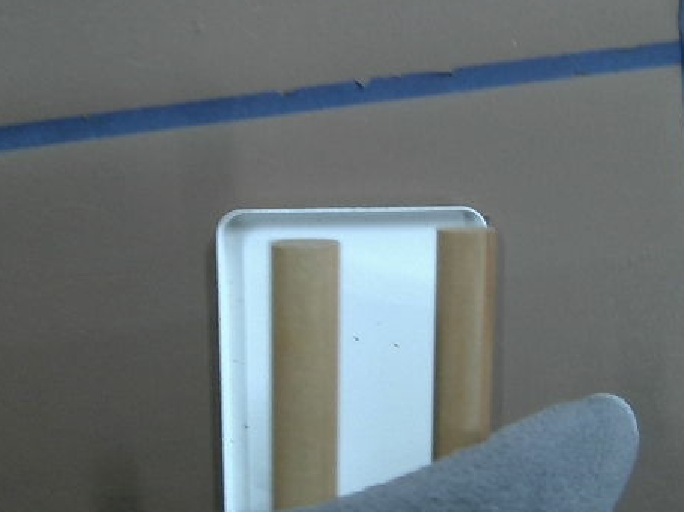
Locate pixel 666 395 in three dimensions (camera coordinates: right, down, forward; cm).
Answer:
(13.9, 6.0, 29.6)

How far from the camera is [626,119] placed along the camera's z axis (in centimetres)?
28.5

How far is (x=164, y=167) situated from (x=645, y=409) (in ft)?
0.738

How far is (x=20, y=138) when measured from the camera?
0.277 metres

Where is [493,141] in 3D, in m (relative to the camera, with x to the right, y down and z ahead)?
(0.062, -0.046, 0.284)

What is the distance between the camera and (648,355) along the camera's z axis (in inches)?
11.57

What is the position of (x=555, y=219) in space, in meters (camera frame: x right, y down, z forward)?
(0.088, -0.015, 0.287)

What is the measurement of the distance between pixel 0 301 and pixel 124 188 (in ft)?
0.221

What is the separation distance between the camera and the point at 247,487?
0.290 metres

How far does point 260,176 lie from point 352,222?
4.1cm

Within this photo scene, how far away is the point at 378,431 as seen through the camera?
29.1 cm

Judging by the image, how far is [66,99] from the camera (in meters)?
0.277

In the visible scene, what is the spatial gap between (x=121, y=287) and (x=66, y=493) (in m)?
0.090

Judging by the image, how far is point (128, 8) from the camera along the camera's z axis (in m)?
0.275

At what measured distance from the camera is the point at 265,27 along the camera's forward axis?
10.91 inches

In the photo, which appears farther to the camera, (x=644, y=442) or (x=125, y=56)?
(x=644, y=442)

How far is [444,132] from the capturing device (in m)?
0.283

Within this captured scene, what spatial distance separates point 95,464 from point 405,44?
0.699 ft

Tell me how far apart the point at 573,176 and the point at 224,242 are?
145 mm
